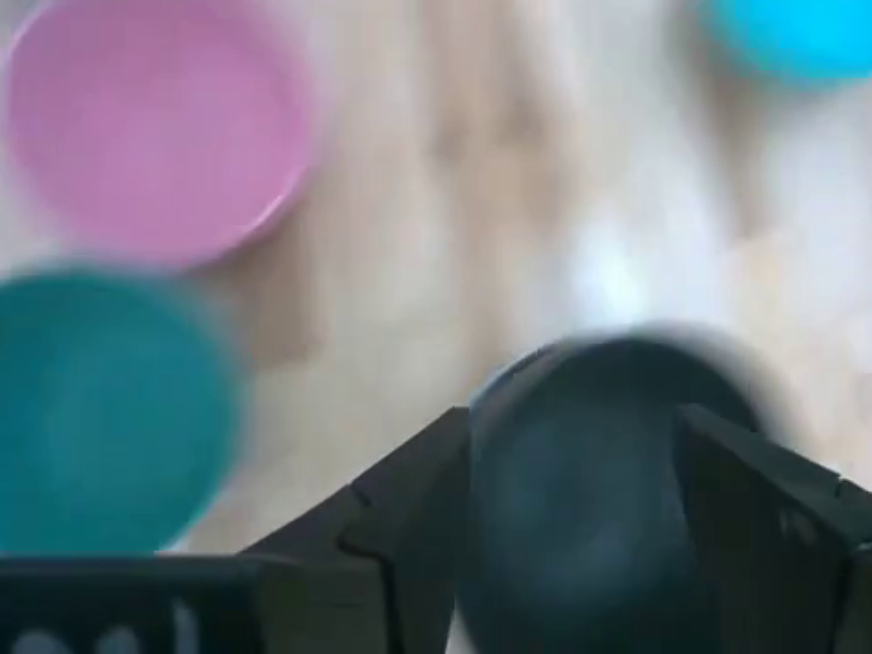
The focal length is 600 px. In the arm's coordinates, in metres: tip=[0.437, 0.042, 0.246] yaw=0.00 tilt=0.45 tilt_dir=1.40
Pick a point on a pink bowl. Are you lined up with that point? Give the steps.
Pink bowl: pixel (154, 98)
Where the gripper would land: (498, 389)
Offset right in the picture ≈ -0.195 m
Offset up in the picture ≈ 0.162 m
Picture right, in the arm's axes = (cos(yaw), sin(yaw)) = (cos(0.00), sin(0.00)) = (1.000, 0.000)
Picture up, in the arm's axes = (-sin(yaw), cos(yaw)) = (0.000, 1.000)
Move = offset right × picture right + offset up × picture up = -0.195 × (1.000, 0.000) + 0.162 × (0.000, 1.000) = (-0.195, 0.162) m
New position = tip + move = (0.437, 0.042) + (-0.195, 0.162) = (0.242, 0.204) m
Distance to move = √((-0.195)² + 0.162²) = 0.254 m
Lined up (within 0.02 m)? 0.254 ≥ 0.02, so no
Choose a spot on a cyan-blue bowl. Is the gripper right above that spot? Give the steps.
Cyan-blue bowl: pixel (811, 34)
Where the gripper would land: (498, 389)
Offset right in the picture ≈ 0.200 m
Offset up in the picture ≈ 0.227 m
Picture right, in the arm's axes = (cos(yaw), sin(yaw)) = (cos(0.00), sin(0.00)) = (1.000, 0.000)
Picture up, in the arm's axes = (-sin(yaw), cos(yaw)) = (0.000, 1.000)
Move = offset right × picture right + offset up × picture up = 0.200 × (1.000, 0.000) + 0.227 × (0.000, 1.000) = (0.200, 0.227) m
New position = tip + move = (0.437, 0.042) + (0.200, 0.227) = (0.637, 0.269) m
Distance to move = √(0.200² + 0.227²) = 0.303 m
Lined up (within 0.02 m)? 0.303 ≥ 0.02, so no
